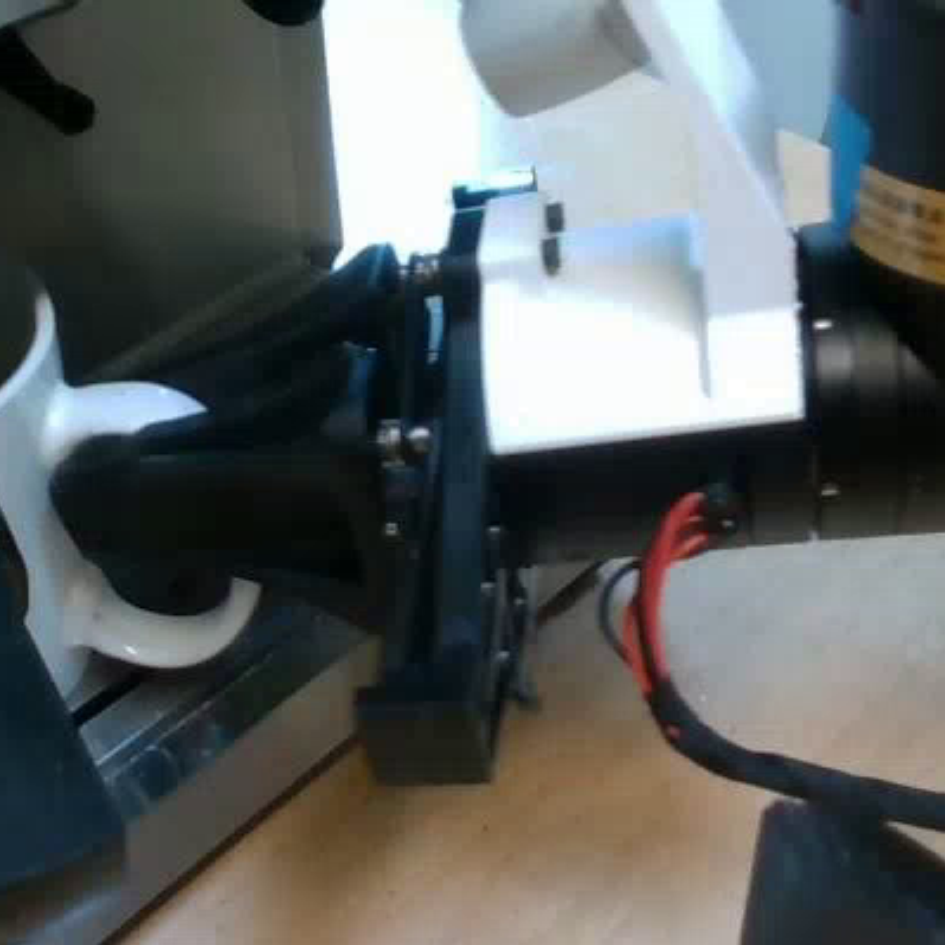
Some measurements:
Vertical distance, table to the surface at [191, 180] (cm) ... 10.4
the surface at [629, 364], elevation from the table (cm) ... 17.5
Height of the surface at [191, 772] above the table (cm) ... 5.0
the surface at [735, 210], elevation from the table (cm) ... 20.2
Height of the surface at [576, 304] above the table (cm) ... 17.9
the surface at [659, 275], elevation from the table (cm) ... 18.4
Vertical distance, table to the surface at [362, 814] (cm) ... 0.0
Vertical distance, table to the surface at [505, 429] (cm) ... 16.3
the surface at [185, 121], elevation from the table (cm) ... 12.2
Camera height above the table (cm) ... 32.0
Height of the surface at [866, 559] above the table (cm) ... 0.0
